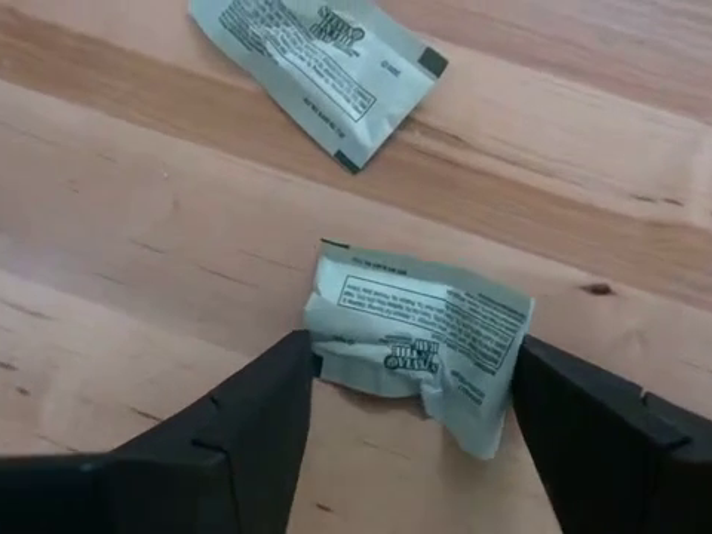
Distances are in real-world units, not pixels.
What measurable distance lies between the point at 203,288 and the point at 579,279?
0.280ft

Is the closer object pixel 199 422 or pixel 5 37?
pixel 199 422

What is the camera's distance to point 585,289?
107 mm

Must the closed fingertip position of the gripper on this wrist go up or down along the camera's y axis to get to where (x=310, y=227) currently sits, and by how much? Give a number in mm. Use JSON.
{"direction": "up", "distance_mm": 28}

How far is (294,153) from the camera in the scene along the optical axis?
0.113 meters

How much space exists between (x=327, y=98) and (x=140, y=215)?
0.051 m

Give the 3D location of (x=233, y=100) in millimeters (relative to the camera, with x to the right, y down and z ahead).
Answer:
(-29, -40, 115)

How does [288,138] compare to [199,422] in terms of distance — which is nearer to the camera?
[199,422]

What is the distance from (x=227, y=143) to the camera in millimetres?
114

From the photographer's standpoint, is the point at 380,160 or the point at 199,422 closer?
the point at 199,422

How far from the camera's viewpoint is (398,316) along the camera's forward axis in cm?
10.5

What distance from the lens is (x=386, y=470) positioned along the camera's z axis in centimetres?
10.5

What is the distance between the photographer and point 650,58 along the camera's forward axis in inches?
4.42

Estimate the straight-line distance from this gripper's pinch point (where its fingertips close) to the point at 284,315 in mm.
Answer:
31

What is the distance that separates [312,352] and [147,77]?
77 millimetres

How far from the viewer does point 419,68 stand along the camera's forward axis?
0.114 m

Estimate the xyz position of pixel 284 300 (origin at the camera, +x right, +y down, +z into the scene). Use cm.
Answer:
(-1.6, 0.8, 10.9)

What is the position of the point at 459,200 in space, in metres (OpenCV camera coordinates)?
(0.024, -0.015, 0.110)

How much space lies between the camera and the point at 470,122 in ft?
0.368

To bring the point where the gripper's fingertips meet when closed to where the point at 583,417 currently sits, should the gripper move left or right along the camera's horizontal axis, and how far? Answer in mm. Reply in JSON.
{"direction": "right", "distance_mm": 21}

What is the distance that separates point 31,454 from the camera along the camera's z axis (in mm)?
108

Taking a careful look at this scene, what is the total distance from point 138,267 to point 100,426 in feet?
0.119

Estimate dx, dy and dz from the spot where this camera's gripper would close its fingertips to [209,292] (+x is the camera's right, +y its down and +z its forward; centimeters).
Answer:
(-4.7, -1.3, 0.1)

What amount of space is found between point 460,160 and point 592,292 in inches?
1.67

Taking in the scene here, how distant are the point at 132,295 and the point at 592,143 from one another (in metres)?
0.112
